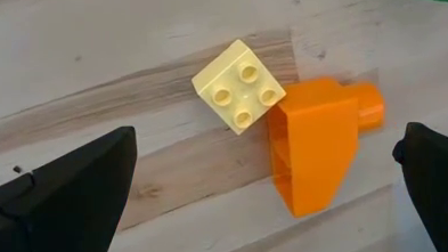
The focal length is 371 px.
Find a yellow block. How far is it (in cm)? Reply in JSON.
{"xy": [236, 86], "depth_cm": 16.9}
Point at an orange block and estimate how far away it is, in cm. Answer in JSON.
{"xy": [315, 140], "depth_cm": 17.7}
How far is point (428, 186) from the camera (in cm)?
9.1
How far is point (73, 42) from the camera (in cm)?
16.4
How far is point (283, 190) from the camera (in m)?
0.202
